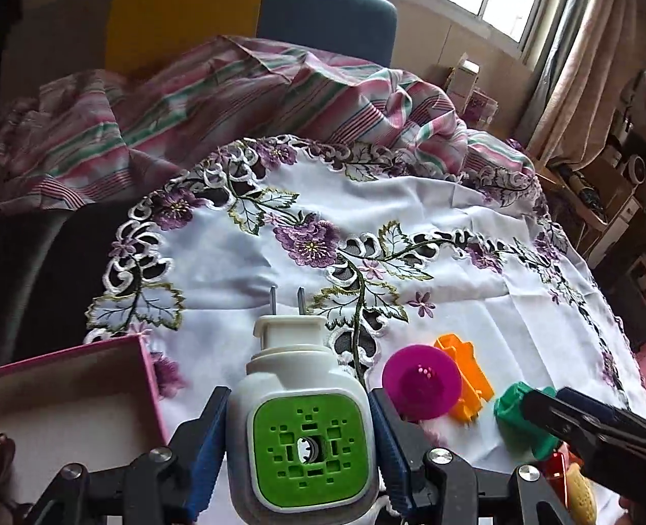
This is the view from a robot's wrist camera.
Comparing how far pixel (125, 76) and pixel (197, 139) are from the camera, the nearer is pixel (197, 139).
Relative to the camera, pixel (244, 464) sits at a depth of 8 centimeters.
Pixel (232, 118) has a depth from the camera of 45 centimeters.
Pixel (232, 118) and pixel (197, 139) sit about 6 centimeters from each other.
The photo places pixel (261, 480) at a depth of 7 centimeters.
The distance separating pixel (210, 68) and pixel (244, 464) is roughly 61 centimeters.
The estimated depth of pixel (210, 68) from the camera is 47 centimeters.
